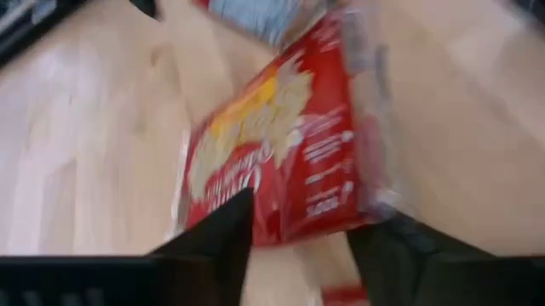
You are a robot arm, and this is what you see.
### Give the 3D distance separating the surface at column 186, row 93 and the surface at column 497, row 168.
~24.1 cm

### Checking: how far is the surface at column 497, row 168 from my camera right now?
Around 14.2 cm.

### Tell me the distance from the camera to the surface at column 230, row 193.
13.9 cm or so.

